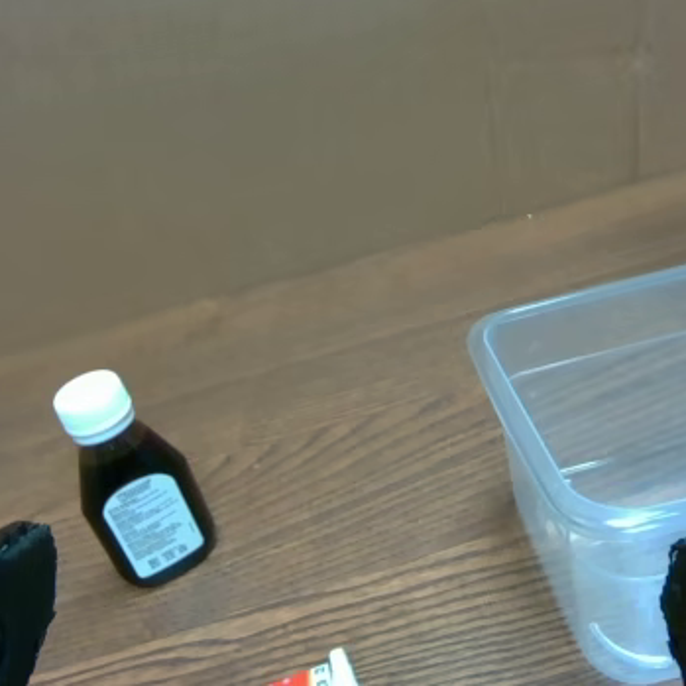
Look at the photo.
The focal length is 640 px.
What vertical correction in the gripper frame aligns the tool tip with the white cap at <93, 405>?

The gripper should go 76 millimeters down.

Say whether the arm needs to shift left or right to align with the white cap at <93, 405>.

It's left for the white cap at <93, 405>.

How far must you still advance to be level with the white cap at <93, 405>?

About 162 millimeters along the axis.

